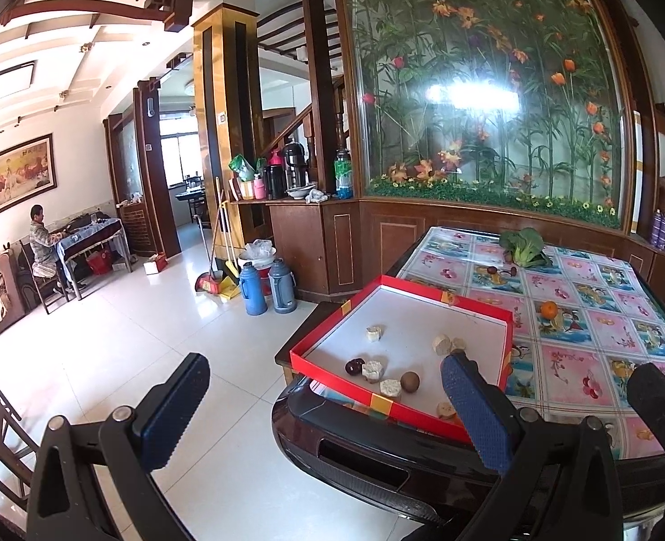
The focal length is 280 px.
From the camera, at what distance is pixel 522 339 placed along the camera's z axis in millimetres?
367

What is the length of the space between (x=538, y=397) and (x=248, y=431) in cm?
112.1

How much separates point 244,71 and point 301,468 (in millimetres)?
2563

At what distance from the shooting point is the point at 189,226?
169.88 inches

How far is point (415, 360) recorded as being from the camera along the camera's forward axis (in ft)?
1.137

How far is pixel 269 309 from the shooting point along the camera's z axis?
196.2 cm

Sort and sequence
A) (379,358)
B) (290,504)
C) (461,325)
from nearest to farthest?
(379,358) → (461,325) → (290,504)

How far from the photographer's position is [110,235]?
260.0 cm

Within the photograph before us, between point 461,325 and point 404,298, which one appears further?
point 404,298

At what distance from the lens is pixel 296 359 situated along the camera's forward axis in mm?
332

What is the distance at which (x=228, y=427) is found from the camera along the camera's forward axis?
102.5 cm

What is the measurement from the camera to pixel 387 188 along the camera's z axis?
5.365ft

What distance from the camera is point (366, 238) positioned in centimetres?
177.8

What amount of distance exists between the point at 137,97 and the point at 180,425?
412.9 cm

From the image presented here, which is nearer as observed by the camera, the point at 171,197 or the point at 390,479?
the point at 390,479

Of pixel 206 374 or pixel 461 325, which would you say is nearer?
pixel 206 374

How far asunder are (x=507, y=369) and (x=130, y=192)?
4.907m

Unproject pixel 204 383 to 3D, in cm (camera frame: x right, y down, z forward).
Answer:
(-4.9, 4.3, 9.2)

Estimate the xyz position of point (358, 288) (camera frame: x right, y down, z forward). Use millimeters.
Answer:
(181, 124, 1931)

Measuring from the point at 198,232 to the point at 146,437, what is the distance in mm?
4578

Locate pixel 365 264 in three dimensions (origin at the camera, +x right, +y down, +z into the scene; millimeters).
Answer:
(223, -41, 1858)

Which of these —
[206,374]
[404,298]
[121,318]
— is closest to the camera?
[206,374]

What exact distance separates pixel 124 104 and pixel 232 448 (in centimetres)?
475.6
